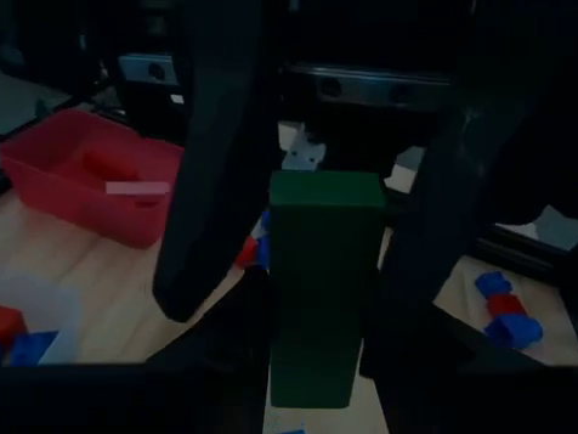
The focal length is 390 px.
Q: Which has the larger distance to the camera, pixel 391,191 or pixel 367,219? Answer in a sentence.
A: Of pixel 391,191 and pixel 367,219, the one with the larger depth is pixel 391,191.
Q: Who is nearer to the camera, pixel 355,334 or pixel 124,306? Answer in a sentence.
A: Comparing pixel 355,334 with pixel 124,306, the nearer to the camera is pixel 355,334.
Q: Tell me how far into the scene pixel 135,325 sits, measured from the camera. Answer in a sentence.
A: The camera sees pixel 135,325 at a depth of 369 millimetres.
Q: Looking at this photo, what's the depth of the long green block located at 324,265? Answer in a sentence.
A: The long green block located at 324,265 sits 87 millimetres from the camera.
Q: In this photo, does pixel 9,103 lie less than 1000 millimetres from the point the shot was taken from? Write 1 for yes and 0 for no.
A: 0
